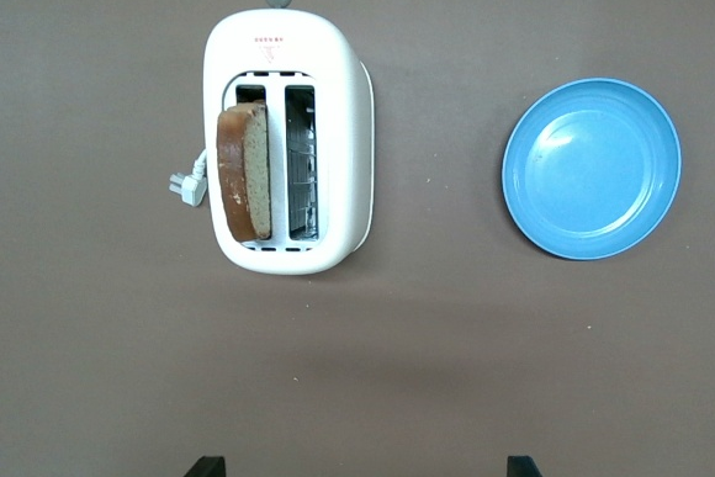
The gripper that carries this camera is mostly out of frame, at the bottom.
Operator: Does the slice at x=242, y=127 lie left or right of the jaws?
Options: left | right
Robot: left
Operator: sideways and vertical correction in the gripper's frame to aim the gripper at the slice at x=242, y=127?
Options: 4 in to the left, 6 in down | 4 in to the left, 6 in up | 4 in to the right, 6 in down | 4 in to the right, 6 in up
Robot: 4 in to the left, 6 in up
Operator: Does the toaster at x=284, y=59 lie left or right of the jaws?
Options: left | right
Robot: left
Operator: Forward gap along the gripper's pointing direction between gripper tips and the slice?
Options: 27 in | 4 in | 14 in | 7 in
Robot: 7 in
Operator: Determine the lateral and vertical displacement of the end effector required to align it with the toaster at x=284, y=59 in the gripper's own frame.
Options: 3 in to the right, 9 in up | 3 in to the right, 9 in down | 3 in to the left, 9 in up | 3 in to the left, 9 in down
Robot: 3 in to the left, 9 in up
